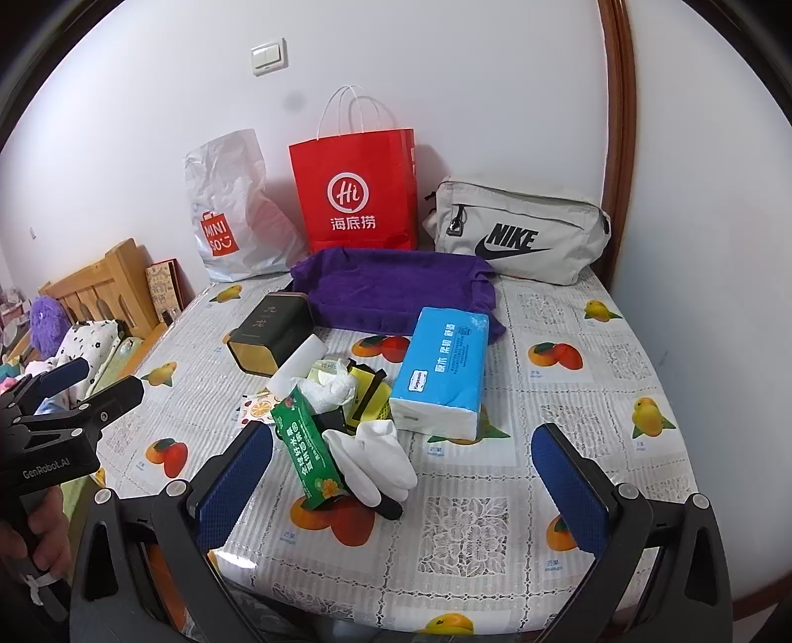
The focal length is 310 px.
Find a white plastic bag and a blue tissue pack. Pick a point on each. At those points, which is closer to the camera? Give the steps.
White plastic bag: at (246, 237), depth ≈ 53.3 cm
Blue tissue pack: at (435, 398), depth ≈ 28.5 cm
Depths: 28.5 < 53.3
Closer to the camera: blue tissue pack
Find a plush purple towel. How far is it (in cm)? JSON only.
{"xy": [356, 289], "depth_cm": 54.8}
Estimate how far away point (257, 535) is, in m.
0.227
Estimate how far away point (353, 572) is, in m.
0.205
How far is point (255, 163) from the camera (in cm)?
47.8
